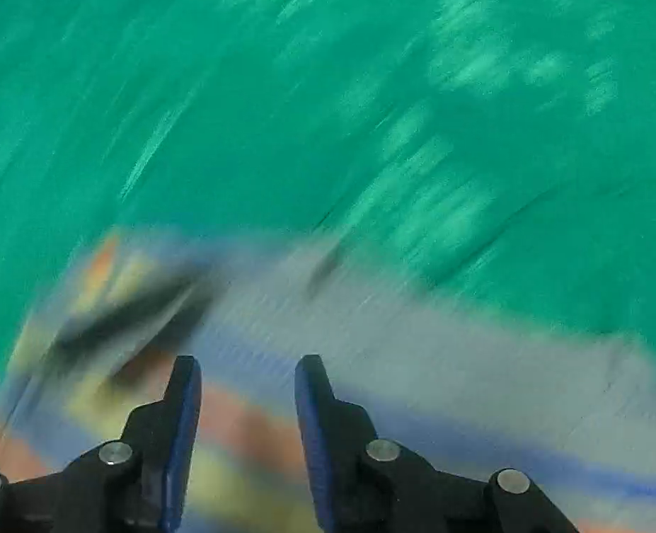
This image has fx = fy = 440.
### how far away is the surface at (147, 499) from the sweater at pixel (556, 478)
15.7 cm

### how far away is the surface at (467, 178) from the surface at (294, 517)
18.2 cm

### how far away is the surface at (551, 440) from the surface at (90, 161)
30.5 cm

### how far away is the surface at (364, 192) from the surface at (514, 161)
9.0 cm

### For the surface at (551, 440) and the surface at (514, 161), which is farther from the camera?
the surface at (514, 161)

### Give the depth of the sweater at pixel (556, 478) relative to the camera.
14.7 cm

